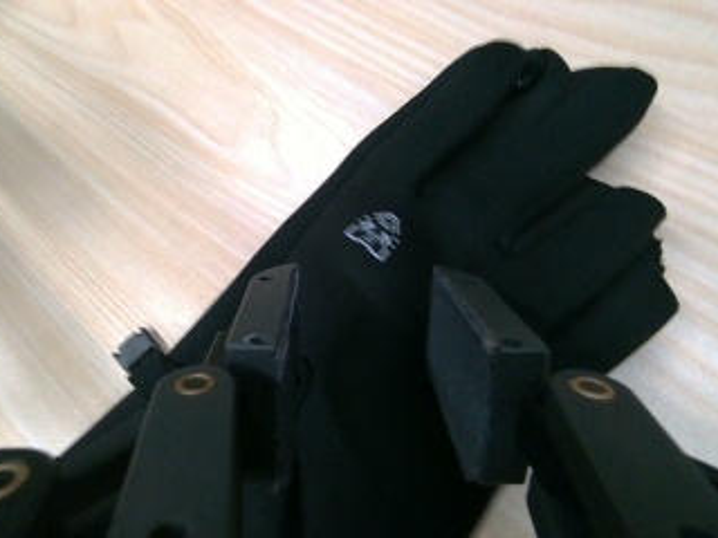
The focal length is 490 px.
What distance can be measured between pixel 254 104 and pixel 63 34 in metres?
0.11

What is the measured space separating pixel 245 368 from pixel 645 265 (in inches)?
4.96

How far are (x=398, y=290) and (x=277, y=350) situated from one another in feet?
0.21

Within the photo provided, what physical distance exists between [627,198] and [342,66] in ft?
0.38

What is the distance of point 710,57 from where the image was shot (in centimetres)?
18.1

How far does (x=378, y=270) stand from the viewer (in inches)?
5.24

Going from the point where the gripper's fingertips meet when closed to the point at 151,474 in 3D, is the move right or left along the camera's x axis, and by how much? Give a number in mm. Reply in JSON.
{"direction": "left", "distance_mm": 21}

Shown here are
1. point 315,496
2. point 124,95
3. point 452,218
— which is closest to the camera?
point 315,496

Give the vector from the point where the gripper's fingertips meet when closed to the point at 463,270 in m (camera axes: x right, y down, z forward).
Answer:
(0.030, -0.006, 0.028)

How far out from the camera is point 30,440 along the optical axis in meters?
0.15

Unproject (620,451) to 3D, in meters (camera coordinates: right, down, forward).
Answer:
(0.029, 0.021, 0.057)

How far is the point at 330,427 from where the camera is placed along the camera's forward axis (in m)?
0.12

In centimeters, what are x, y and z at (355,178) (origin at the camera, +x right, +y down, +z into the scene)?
(-0.1, -2.9, 15.7)

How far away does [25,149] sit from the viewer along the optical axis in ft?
0.66

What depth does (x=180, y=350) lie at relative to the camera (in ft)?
0.50

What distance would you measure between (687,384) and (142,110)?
0.22m

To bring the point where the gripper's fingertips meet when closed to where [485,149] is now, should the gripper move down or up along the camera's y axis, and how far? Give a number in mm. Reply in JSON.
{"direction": "up", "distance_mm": 46}

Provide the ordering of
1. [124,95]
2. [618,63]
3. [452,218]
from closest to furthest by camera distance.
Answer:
[452,218], [618,63], [124,95]

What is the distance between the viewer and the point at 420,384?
0.391 feet

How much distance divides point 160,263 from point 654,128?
178mm

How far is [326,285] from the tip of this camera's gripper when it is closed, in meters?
0.02

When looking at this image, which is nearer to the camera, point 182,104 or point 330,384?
point 330,384

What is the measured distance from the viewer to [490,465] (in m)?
0.08

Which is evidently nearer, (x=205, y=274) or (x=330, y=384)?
(x=330, y=384)

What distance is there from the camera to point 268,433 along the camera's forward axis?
0.07 meters

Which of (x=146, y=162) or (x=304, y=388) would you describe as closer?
(x=304, y=388)

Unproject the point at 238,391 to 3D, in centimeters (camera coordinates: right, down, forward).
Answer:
(-1.8, 1.8, 7.0)
